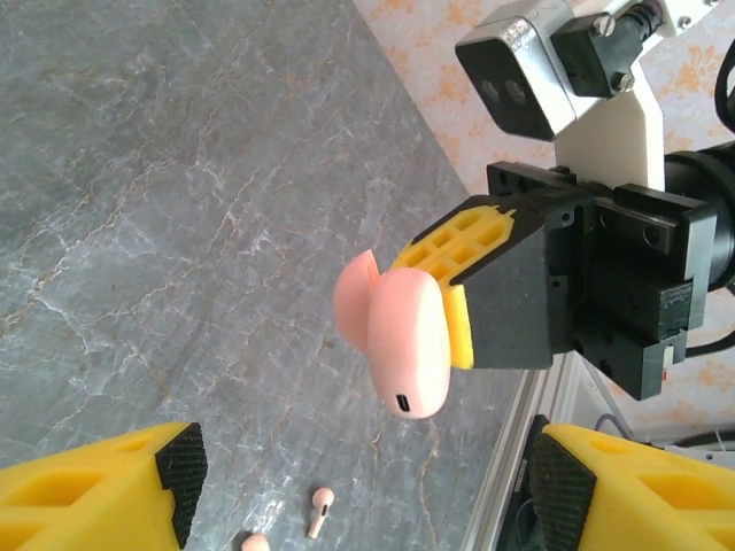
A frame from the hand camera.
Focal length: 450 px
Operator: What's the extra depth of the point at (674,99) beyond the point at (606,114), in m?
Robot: Looks like 0.364m.
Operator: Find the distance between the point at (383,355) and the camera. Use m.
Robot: Roughly 0.129m from the viewpoint.
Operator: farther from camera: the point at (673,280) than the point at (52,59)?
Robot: No
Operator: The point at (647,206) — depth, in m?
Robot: Its depth is about 0.146m.
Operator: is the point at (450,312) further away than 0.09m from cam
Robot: Yes
